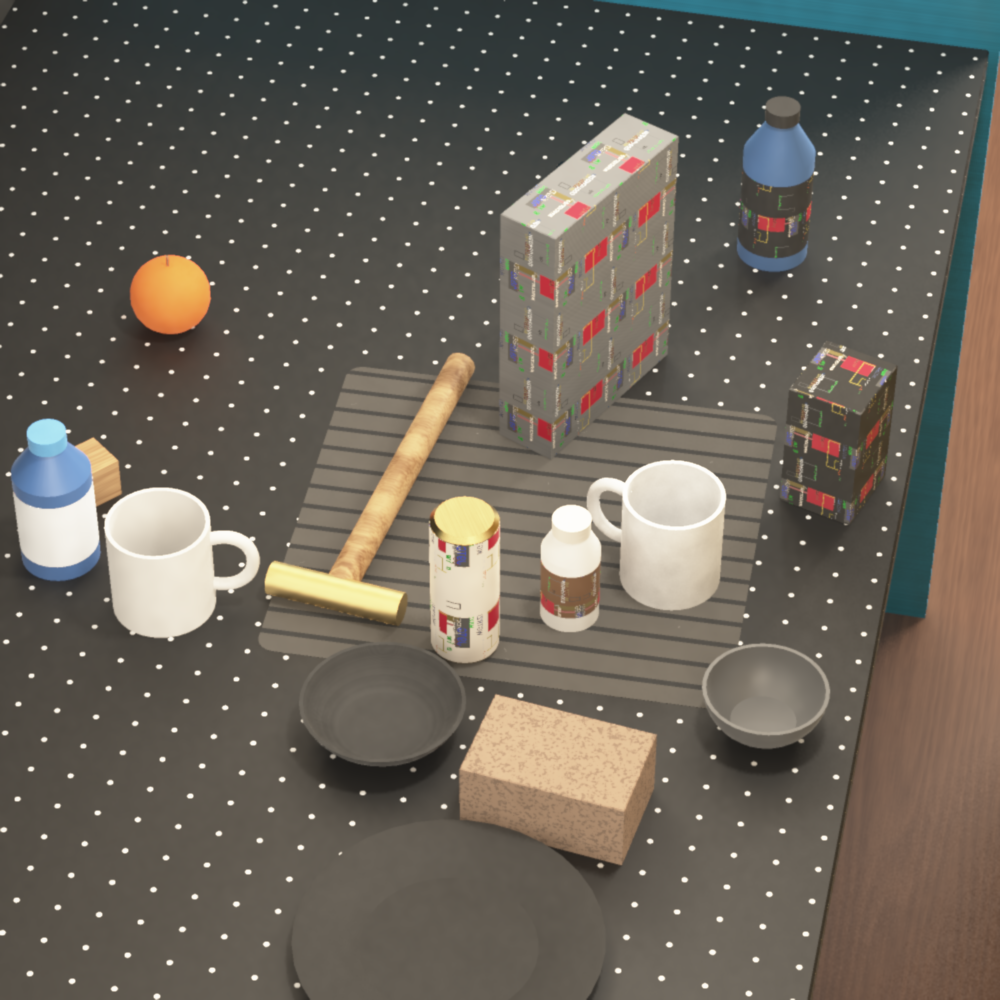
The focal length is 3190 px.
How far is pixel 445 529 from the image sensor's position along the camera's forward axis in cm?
238.5

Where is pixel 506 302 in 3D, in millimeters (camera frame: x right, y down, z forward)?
(5, -159, 2567)

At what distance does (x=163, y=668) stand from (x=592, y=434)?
1.429 feet

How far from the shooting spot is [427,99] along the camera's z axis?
3023 millimetres

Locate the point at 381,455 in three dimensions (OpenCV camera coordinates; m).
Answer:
(-0.098, -0.037, 2.648)

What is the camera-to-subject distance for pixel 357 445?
8.717 feet

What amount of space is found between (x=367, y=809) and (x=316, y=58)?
3.191 ft

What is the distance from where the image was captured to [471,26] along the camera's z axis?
3114 mm

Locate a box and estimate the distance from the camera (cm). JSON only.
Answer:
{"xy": [837, 432], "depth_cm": 253.1}

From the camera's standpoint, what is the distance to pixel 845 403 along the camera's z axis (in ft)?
8.254

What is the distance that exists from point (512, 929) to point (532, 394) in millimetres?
521

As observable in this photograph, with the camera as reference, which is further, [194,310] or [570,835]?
[194,310]

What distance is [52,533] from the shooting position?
250.1cm

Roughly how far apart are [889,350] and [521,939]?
73.3cm

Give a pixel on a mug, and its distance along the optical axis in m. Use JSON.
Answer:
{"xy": [167, 562], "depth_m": 2.437}

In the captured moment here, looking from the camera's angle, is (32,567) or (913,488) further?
(913,488)

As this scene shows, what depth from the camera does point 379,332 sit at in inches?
108.93

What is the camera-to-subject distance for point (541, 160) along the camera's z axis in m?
2.953
